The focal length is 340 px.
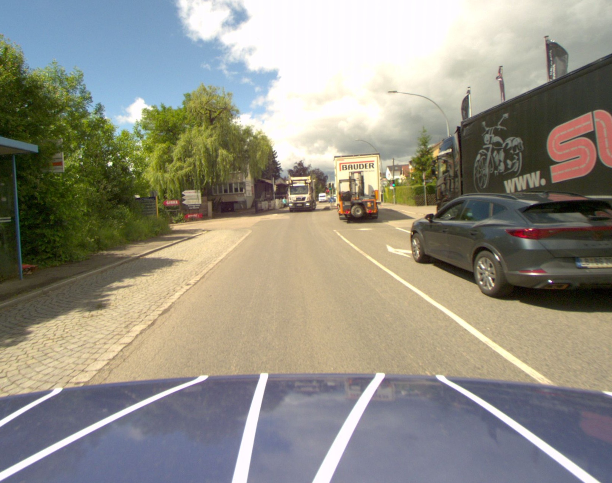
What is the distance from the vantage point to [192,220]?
32.8 m

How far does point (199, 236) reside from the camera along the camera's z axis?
55.5 ft

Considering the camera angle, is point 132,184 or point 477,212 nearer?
point 477,212

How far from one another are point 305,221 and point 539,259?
19.7m

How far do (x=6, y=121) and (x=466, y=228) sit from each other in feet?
32.7

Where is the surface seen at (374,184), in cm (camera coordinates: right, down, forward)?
(365, -328, 1974)

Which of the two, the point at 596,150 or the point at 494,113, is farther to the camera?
the point at 494,113

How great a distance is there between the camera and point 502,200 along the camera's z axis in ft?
34.5

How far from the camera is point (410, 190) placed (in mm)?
36020

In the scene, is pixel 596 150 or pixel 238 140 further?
pixel 238 140

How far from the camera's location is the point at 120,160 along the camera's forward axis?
17.2m

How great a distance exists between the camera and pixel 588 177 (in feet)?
25.1

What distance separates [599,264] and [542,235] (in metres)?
0.56

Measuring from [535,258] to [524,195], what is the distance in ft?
19.9

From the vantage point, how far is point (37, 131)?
6.87 m

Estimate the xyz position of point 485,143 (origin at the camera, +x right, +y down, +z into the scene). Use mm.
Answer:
(5367, -3051, 10962)

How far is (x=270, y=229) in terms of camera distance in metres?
18.5

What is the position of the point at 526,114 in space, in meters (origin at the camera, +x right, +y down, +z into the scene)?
(5.45, -3.22, 9.09)

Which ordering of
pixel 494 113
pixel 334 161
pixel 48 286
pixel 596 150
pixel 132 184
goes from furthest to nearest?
pixel 334 161, pixel 132 184, pixel 494 113, pixel 596 150, pixel 48 286

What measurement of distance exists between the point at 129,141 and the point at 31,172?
12.9m

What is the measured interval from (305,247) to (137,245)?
735 cm

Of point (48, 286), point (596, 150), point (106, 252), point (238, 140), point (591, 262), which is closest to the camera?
point (591, 262)

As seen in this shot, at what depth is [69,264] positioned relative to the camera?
29.6ft
